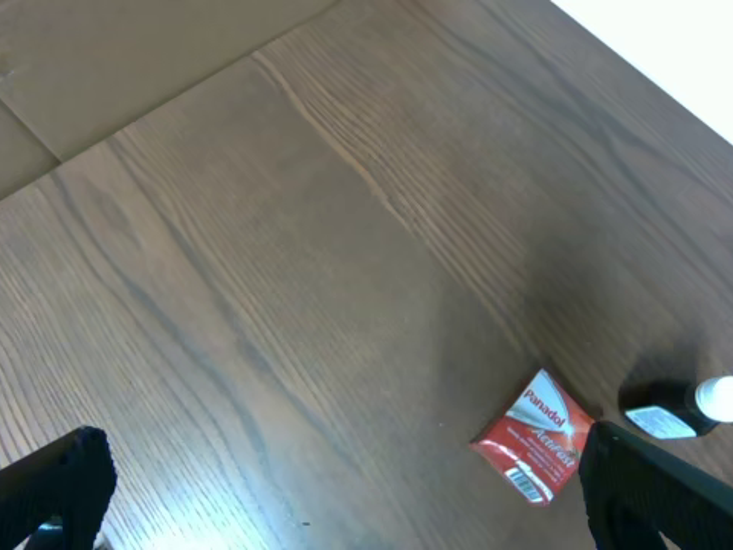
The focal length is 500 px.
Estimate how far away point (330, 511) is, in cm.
41.3
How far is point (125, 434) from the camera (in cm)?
43.4
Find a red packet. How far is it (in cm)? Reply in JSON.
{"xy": [533, 443], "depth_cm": 39.7}
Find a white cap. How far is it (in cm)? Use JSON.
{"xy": [726, 397], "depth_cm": 33.8}
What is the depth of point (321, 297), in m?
0.479
